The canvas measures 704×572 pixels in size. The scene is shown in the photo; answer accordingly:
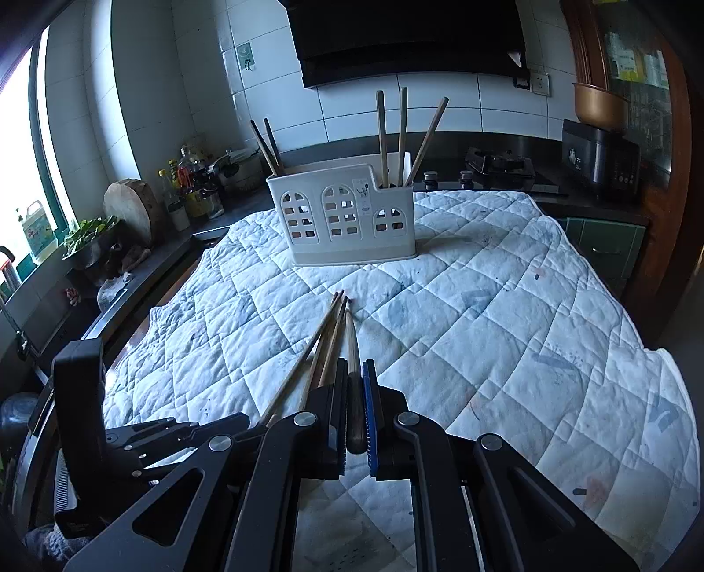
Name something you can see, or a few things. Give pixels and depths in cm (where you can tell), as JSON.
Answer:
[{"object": "black appliance", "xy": [599, 156]}, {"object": "stove", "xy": [502, 167], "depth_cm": 69.4}, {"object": "wooden board", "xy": [130, 209], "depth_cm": 65.9}]

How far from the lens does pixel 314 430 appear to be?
7.4cm

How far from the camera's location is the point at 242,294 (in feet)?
1.27

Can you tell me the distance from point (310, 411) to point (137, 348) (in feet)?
1.37

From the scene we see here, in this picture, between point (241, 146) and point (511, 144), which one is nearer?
point (511, 144)

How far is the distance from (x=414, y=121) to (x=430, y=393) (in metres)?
1.06

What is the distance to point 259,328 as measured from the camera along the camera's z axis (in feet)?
1.02

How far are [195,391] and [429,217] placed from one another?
1.505 feet

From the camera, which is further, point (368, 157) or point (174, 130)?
point (174, 130)

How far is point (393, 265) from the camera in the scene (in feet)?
1.21

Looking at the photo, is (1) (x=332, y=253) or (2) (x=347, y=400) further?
(1) (x=332, y=253)

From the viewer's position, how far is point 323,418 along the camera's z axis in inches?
3.17

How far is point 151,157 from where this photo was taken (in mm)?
765

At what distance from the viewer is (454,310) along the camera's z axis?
28.2 centimetres

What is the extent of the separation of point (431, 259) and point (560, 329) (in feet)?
0.65

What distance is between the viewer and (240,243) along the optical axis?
52.9 cm

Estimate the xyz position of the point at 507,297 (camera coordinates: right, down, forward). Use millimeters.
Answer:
(183, -2, 280)

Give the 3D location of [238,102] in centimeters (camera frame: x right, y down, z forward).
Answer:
(-50.3, -88.1, 90.0)
